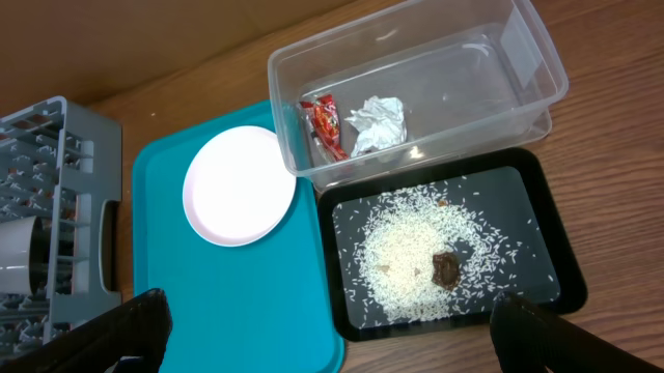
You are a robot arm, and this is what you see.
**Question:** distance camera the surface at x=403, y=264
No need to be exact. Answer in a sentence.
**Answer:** It's roughly 17 inches from the lens.

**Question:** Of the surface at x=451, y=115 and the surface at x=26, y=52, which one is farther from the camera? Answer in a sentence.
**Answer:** The surface at x=26, y=52 lies farther out.

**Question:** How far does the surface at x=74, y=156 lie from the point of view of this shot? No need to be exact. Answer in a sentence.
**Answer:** It's 21 inches away.

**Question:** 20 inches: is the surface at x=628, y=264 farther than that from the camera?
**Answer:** no

